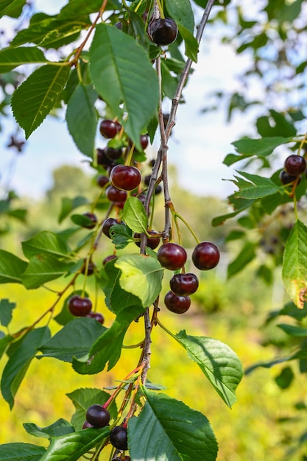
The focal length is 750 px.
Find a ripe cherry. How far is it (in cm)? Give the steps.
Pixel: (125, 177)
Endpoints: (110, 174), (140, 180)
Size in the image = sqrt((140 - 110)^2 + (180 - 174)^2) = 31 px
Physical size: about 1.9 cm
Depth = focal length * physical size / size in the image = 750 * 1.9 / 31 = 46.0 cm
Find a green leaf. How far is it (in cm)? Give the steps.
Pixel: (124, 78)
Endpoints: (103, 25), (140, 149)
Size in the image = sqrt((140 - 103)^2 + (149 - 25)^2) = 129 px
Physical size: about 6.5 cm
Depth = focal length * physical size / size in the image = 750 * 6.5 / 129 = 37.8 cm
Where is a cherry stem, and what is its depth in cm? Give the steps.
Pixel: (188, 226)
Endpoints: (175, 211), (199, 242)
Size in the image = sqrt((199 - 175)^2 + (242 - 211)^2) = 39 px
Physical size: about 2.4 cm
Depth = focal length * physical size / size in the image = 750 * 2.4 / 39 = 46.2 cm
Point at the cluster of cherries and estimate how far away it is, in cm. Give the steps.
Pixel: (183, 278)
Endpoints: (169, 310), (201, 241)
Size in the image = sqrt((201 - 169)^2 + (310 - 241)^2) = 76 px
Physical size: about 4.7 cm
Depth = focal length * physical size / size in the image = 750 * 4.7 / 76 = 46.4 cm
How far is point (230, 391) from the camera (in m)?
0.469
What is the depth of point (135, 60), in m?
0.382
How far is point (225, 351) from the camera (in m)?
0.477
